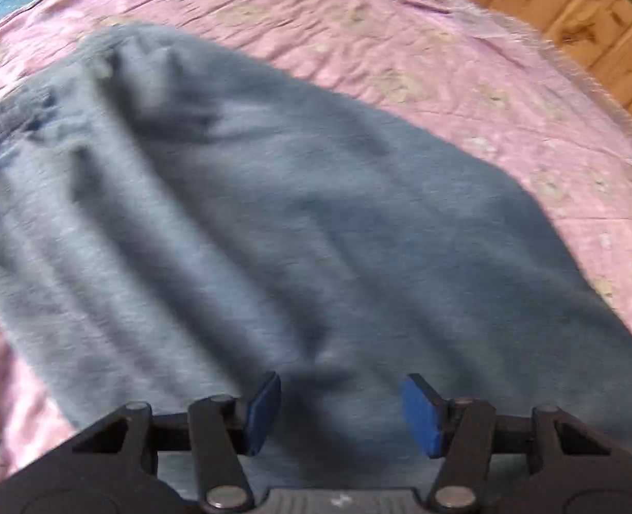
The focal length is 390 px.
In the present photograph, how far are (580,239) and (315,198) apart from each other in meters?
0.282

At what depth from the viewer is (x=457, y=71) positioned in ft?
1.251

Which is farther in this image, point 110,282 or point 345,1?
point 345,1

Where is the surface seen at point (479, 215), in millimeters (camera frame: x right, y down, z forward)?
(110, -30, 243)

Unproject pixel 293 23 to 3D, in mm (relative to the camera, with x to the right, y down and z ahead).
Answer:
(-26, -238, 338)

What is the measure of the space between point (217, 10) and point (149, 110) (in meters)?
0.179

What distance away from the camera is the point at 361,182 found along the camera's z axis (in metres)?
0.234

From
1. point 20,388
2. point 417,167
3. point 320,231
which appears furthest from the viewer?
point 417,167

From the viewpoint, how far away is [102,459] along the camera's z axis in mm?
61

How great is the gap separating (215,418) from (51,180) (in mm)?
185

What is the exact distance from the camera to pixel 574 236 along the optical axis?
31.8cm

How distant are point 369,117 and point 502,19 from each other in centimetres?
35.9

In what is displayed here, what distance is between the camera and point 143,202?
0.640 ft

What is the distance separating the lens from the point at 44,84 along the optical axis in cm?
22.3

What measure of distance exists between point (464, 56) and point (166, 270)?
0.430 meters

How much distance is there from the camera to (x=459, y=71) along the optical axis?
0.383 m

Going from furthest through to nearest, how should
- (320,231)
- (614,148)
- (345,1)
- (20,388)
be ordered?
(614,148)
(345,1)
(320,231)
(20,388)

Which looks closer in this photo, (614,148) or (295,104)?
(295,104)

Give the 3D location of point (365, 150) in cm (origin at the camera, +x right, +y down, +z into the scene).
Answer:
(3.2, -7.2, 25.0)

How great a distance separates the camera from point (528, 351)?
213 mm

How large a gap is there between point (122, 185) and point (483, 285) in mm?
225

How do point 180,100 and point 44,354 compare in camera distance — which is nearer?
point 44,354

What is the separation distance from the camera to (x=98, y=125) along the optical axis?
0.209 m
